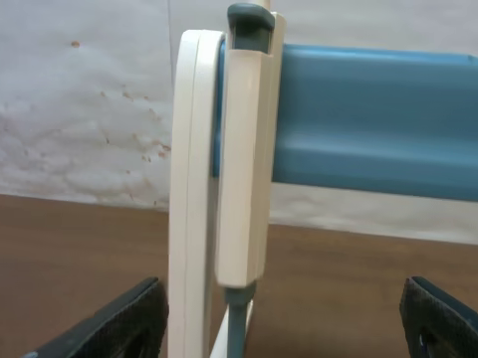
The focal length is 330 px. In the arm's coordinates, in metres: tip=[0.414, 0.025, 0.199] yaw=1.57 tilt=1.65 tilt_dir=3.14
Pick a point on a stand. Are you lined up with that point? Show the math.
Stand: at (416, 129)
Going straight down, the gripper lands: below the picture
Error right in the picture ~ 0.063 m
Error up in the picture ~ 0.079 m
Picture right, in the arm's axes = (cos(yaw), sin(yaw)) = (cos(1.57), sin(1.57)) = (0.001, 1.000)
Picture up, in the arm's axes = (-sin(yaw), cos(yaw)) = (-1.000, 0.001)
Move = error right * picture right + error up * picture up = 0.063 * (0.001, 1.000) + 0.079 * (-1.000, 0.001) = (-0.079, 0.063) m
Target = tip + move = (0.414, 0.025) + (-0.079, 0.063) = (0.335, 0.088) m
Distance to move = sqrt((-0.079)**2 + 0.063**2) = 0.101 m
Lined up (within 0.02 m)? 0.101 >= 0.02, so no
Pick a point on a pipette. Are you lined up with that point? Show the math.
Pipette: at (249, 149)
Going straight down, the gripper lands: below the picture
Error right in the picture ~ -0.018 m
Error up in the picture ~ 0.061 m
Picture right, in the arm's axes = (cos(yaw), sin(yaw)) = (cos(1.57), sin(1.57)) = (0.001, 1.000)
Picture up, in the arm's axes = (-sin(yaw), cos(yaw)) = (-1.000, 0.001)
Move = error right * picture right + error up * picture up = -0.018 * (0.001, 1.000) + 0.061 * (-1.000, 0.001) = (-0.061, -0.018) m
Target = tip + move = (0.414, 0.025) + (-0.061, -0.018) = (0.353, 0.007) m
Distance to move = sqrt((-0.061)**2 + (-0.018)**2) = 0.064 m
Lined up (within 0.02 m)? 0.064 >= 0.02, so no
